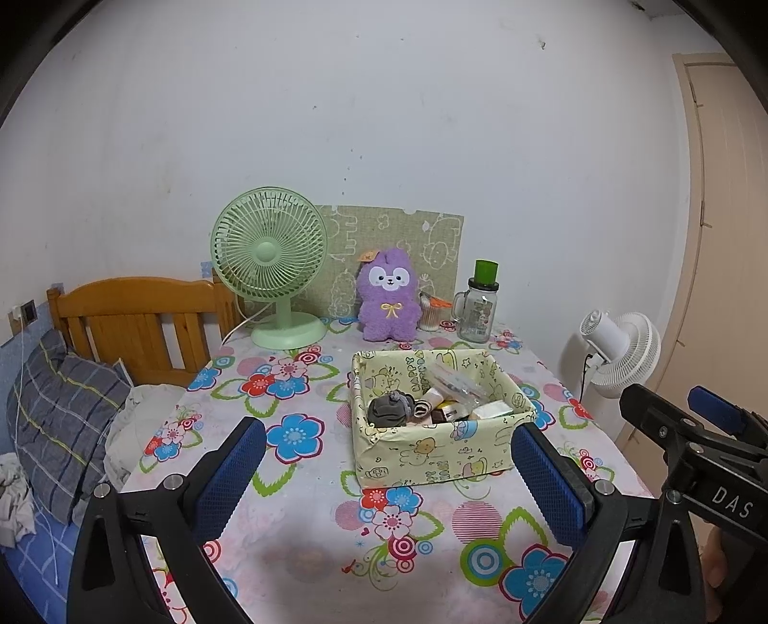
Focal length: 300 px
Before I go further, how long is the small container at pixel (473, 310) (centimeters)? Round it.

19

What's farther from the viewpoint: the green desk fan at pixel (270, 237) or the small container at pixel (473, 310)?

small container

